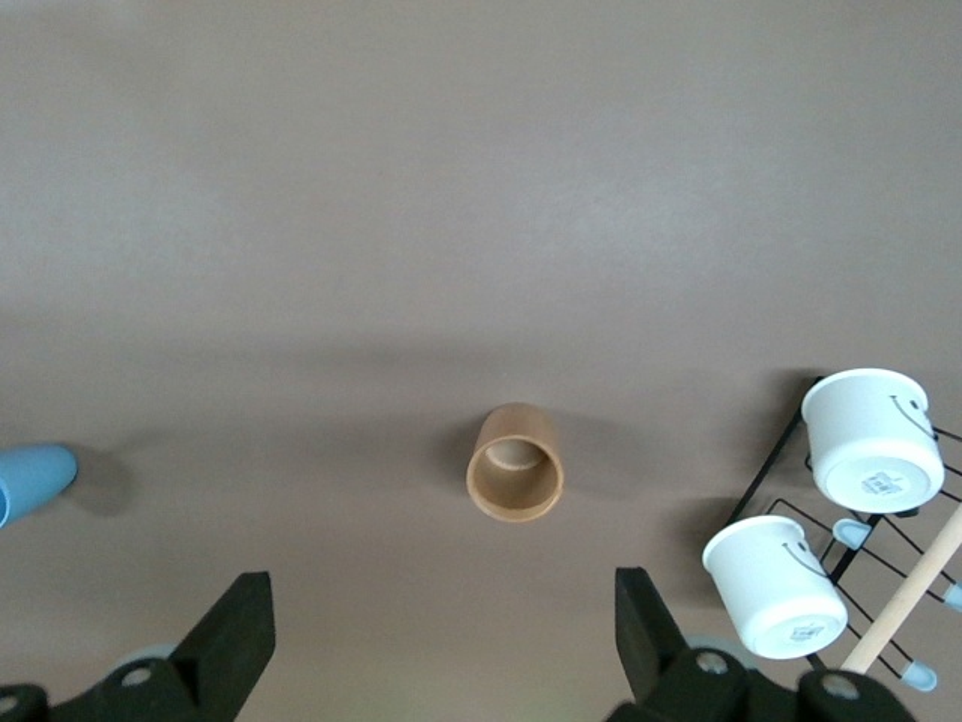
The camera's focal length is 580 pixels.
Input: Is the tan cup at (x=516, y=473) still farther away than 24 cm along the line the tool tip is pointing? True or false?
Output: True
Input: What is the depth gap between the gripper fingertips and the white cup at (x=877, y=462), along the approach direction only?
Output: Approximately 27.1 cm
Input: Lateral offset, tool tip to the white cup at (x=877, y=462)?
Output: 31.4 cm to the right
